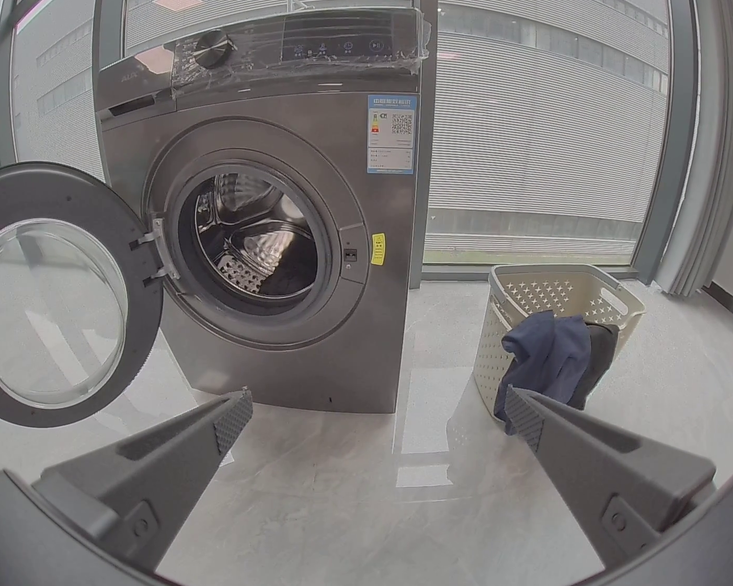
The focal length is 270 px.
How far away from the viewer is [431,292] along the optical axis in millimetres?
1199

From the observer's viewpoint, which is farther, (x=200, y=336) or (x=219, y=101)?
(x=200, y=336)

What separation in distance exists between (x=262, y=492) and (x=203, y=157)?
26.86 inches

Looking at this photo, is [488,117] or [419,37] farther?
[488,117]

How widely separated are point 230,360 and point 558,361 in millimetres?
696

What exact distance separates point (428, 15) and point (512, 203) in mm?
883

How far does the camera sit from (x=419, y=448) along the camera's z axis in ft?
2.029

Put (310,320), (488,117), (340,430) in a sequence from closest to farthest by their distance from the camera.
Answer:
(310,320)
(340,430)
(488,117)

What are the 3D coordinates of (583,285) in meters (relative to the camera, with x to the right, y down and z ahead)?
(0.646, -0.006, 0.673)

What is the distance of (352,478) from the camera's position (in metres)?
0.560

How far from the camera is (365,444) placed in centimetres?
63.2

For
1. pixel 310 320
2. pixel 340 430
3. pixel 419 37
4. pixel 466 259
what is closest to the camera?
pixel 419 37

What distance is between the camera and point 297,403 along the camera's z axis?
683 millimetres

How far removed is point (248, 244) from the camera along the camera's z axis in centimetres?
75.1

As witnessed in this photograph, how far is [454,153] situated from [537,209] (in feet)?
1.717

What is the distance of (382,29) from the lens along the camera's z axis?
0.820 feet

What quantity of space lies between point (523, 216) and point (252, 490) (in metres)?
1.464

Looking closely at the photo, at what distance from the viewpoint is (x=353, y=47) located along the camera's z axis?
0.263 m

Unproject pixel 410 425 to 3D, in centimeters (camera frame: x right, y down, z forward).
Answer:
(11.1, 34.7, 67.3)

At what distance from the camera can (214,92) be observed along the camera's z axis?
0.300m

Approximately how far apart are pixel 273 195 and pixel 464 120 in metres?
0.854

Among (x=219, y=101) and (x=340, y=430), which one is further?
(x=340, y=430)

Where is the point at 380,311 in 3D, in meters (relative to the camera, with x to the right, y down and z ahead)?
(0.026, 0.035, 0.500)
